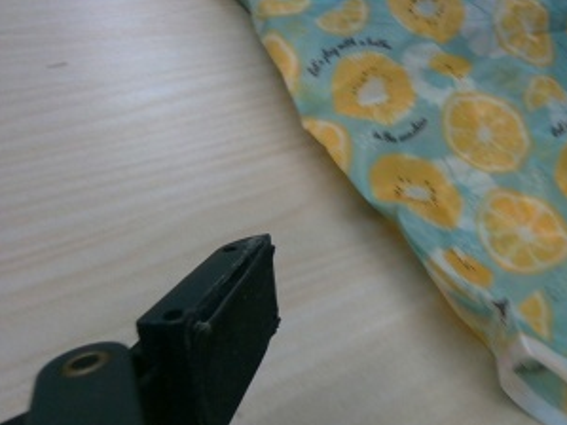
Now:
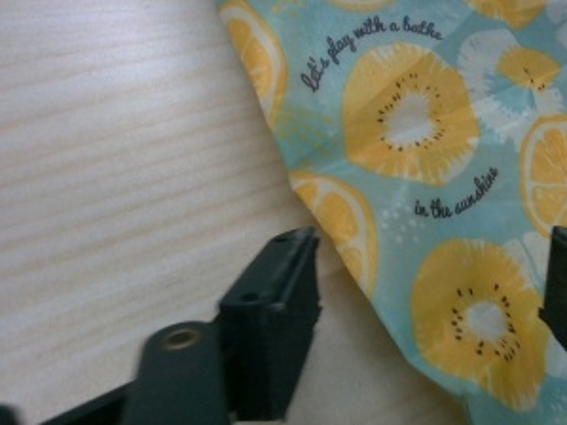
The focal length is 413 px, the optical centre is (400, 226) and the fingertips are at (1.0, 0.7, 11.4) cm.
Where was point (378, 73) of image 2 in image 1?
[353, 67]
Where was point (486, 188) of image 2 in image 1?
[419, 128]
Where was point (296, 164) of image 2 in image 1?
[306, 114]
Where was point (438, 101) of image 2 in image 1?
[390, 83]
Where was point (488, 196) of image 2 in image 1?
[420, 133]
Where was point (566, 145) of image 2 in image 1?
[476, 109]
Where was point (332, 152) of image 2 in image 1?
[326, 108]
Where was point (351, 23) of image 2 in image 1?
[336, 41]
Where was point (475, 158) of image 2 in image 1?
[412, 112]
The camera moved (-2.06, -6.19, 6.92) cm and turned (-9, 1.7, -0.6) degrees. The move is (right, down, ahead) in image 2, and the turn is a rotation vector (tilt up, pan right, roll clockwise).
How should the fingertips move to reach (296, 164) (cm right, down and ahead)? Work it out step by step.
In image 1: (306, 114)
Lens distortion: small
With the camera's turn undone = (306, 114) rotated by (9, -1.7, 0.6) degrees = (289, 38)
Parallax in y = 38 - 164 = -126 px
Pixels from centre = 38 - 226 = -188 px
Depth = (focal length · move down - pixels from centre · move ahead) / parallax = (413 · (-6.19) - (-188) · 6.92) / (-126) = (-2556.47 - (-1300.96)) / (-126) = -1255.51 / (-126) = 10.0 cm
Right of the camera = (x - centre x) · depth / focal length = (296 - 400) · 10.0 / 413 = -2.5 cm
Down from the camera = (y - centre y) · depth / focal length = (164 - 226) · 10.0 / 413 = -1.5 cm
Offset = (right, down, depth) - fingertips = (-2.5, -1.5, 10.0) - (1.0, 0.7, 11.4) = (-3.5, -2.2, -1.4) cm
If I closed now, would that point be between the fingertips? no
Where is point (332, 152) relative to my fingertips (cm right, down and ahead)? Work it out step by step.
In image 1: (326, 108)
Lens distortion: small
With the camera's turn undone = (326, 108) rotated by (9, -1.7, 0.6) degrees = (310, 32)
Parallax in y = 32 - 152 = -120 px
Pixels from centre = 32 - 226 = -194 px
Depth = (focal length · move down - pixels from centre · move ahead) / parallax = (413 · (-6.19) - (-194) · 6.92) / (-120) = (-2556.47 - (-1342.48)) / (-120) = -1213.99 / (-120) = 10.1 cm
Right of the camera = (x - centre x) · depth / focal length = (332 - 400) · 10.1 / 413 = -1.7 cm
Down from the camera = (y - centre y) · depth / focal length = (152 - 226) · 10.1 / 413 = -1.8 cm
Offset = (right, down, depth) - fingertips = (-1.7, -1.8, 10.1) - (1.0, 0.7, 11.4) = (-2.7, -2.5, -1.3) cm
If I closed now, would that point be between the fingertips? no
